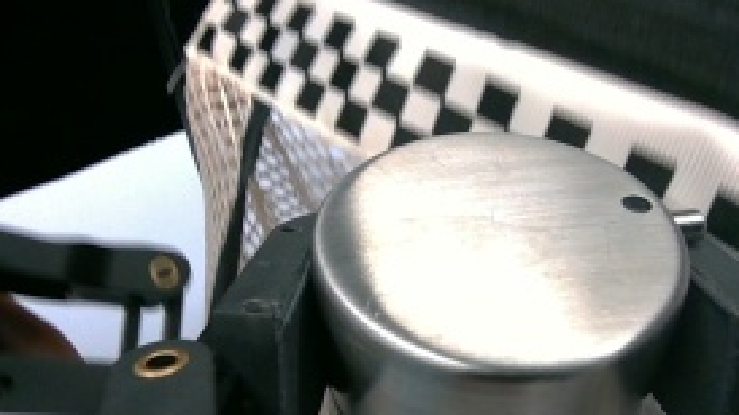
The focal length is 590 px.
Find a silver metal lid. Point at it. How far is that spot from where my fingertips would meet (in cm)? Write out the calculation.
Where the fingertips would meet: pixel (473, 263), depth ≈ 11.2 cm
Silver metal lid: pixel (503, 251), depth ≈ 7.3 cm
Ahead = object depth - fingertip depth = 7.3 - 11.2 = -3.9 cm
Right of the fingertips ≈ 0.0 cm
Down from the fingertips ≈ -0.4 cm
Total distance = √(ahead² + right² + down²) = √((-3.9)² + 0.0² + (-0.4)²) = 3.9 cm
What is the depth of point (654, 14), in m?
0.136
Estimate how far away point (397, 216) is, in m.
0.079
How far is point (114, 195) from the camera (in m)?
0.425
